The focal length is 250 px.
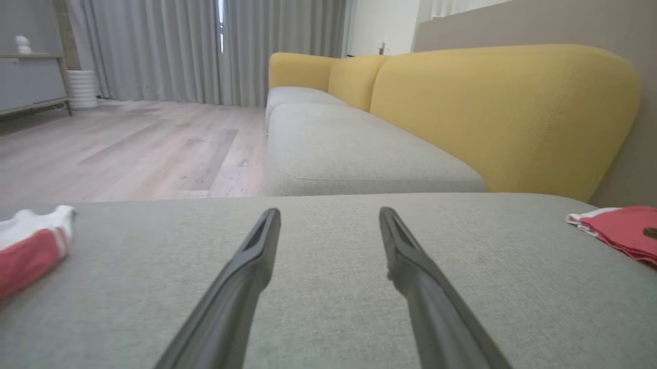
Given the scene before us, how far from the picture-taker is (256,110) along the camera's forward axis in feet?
10.090

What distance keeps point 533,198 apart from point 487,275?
34.3 cm

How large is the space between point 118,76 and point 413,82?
351.9 cm

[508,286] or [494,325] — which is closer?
[494,325]

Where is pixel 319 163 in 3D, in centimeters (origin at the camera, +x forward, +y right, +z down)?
(57.1, -2.1, -7.4)

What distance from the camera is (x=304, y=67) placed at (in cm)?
248.8

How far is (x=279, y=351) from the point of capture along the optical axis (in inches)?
6.01

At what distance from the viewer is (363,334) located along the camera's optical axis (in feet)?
0.550

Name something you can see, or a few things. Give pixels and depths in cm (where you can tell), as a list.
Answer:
- red garment [621,230]
- yellow backrest [503,107]: 65.7 cm
- crumpled garment [31,245]

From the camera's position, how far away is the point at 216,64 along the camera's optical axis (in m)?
3.067

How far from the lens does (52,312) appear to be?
0.158 metres

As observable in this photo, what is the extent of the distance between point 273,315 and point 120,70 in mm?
3948

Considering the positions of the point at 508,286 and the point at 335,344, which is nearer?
the point at 335,344

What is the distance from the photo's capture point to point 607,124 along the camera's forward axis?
56.1 cm

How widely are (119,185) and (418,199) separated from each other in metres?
1.284

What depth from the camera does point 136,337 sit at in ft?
0.496

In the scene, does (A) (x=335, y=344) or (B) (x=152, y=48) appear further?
(B) (x=152, y=48)

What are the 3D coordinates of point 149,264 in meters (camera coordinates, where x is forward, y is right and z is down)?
(0.206, -0.151, 0.058)
